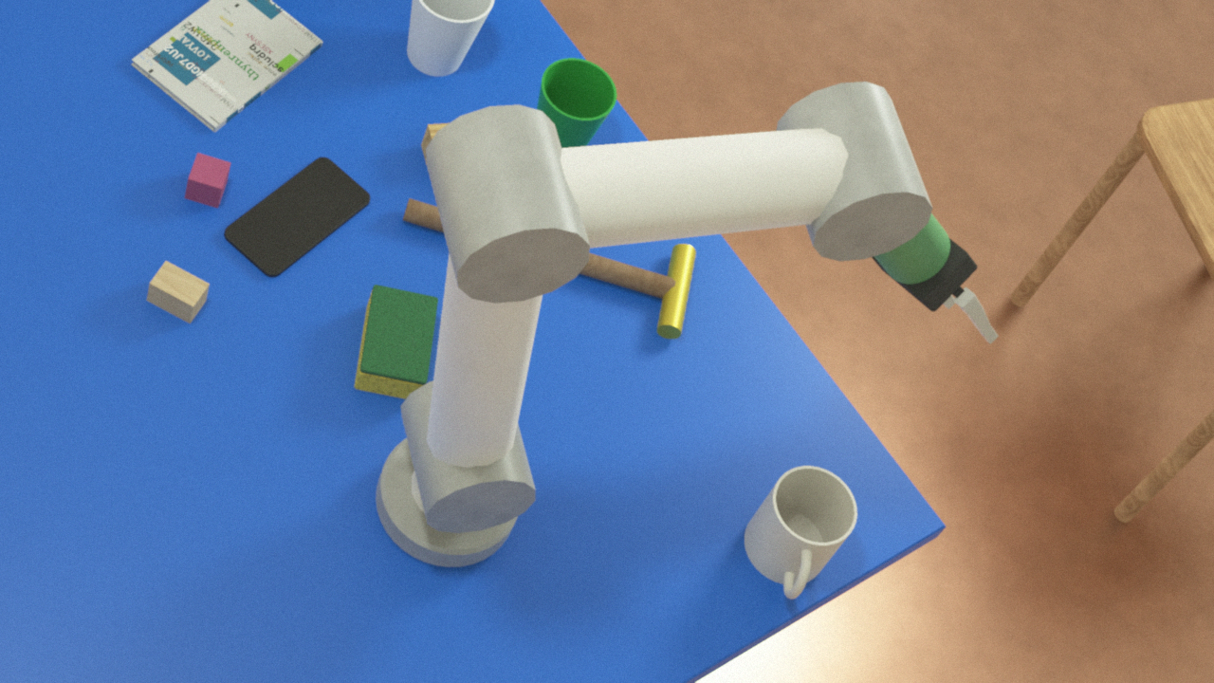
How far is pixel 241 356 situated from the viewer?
2.255m

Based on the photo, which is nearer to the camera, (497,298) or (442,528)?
(497,298)

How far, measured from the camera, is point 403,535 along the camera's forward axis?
85.30 inches

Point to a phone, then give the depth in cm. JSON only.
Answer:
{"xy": [297, 216], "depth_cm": 235.0}

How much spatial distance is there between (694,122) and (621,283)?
1111 mm

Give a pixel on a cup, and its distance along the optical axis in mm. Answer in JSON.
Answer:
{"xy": [576, 99], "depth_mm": 2489}

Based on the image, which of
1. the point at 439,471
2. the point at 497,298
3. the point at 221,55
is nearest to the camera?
the point at 497,298

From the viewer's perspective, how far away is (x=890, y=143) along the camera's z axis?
6.283ft

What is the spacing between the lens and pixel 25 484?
2121mm

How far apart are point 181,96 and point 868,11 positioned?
63.26 inches

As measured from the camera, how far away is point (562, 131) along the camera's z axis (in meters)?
2.429

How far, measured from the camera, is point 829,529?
2301 mm

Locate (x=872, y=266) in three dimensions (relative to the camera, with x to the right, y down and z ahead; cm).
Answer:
(40.6, -11.5, 342.1)

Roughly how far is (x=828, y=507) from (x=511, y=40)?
26.50 inches

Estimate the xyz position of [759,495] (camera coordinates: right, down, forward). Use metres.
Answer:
(0.159, 0.161, 2.331)

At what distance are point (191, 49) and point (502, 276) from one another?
818 millimetres

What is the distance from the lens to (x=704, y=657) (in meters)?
2.215

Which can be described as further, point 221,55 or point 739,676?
point 739,676

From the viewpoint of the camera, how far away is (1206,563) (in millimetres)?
3296
